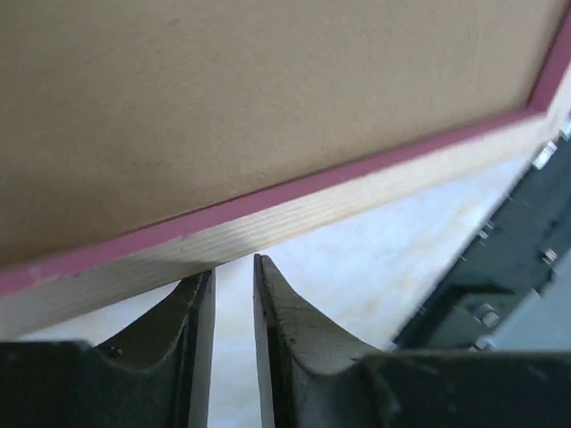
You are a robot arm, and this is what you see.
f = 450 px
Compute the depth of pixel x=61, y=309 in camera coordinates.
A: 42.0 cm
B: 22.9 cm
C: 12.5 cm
C: 12.5 cm
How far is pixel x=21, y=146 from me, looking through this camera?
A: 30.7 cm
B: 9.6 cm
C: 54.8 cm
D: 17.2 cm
B: 9.6 cm
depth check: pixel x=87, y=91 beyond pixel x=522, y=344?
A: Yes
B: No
B: No
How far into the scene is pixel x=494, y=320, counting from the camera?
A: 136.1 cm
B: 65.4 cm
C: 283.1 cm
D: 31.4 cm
D: 31.4 cm
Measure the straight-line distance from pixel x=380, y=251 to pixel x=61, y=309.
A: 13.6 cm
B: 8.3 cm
A: 13.6 cm
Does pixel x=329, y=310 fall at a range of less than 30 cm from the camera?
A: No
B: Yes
B: Yes
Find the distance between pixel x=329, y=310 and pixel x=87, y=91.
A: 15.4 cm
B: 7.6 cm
A: 15.4 cm
